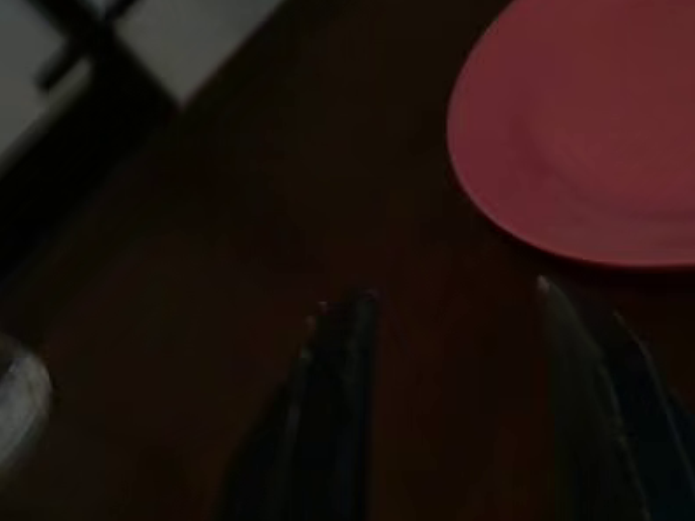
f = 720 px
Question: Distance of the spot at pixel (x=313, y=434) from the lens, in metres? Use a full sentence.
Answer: The camera is separated from the spot at pixel (x=313, y=434) by 0.075 m.

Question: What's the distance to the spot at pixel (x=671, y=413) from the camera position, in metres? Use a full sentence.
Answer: The distance from the camera to the spot at pixel (x=671, y=413) is 0.074 m.

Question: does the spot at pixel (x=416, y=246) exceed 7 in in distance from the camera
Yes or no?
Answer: Yes

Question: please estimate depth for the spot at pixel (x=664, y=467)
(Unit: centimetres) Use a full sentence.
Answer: The estimated depth of the spot at pixel (x=664, y=467) from the camera is 6.9 cm.

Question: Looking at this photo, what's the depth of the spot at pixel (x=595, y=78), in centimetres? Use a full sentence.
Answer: In camera coordinates, the spot at pixel (x=595, y=78) has a depth of 29.8 cm.

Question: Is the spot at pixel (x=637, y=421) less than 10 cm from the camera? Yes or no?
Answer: Yes

